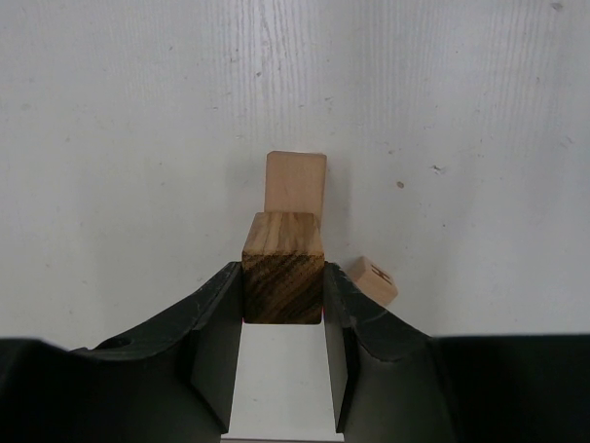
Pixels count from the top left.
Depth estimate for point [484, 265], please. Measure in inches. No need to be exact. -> ~11 in
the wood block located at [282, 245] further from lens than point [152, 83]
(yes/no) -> No
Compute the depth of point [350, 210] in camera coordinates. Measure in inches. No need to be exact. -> ~11 in
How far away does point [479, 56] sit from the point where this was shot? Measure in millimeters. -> ~248 mm
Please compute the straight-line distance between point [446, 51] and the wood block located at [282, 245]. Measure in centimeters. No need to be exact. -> ~19 cm
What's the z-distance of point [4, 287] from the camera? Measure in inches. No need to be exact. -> ~13 in
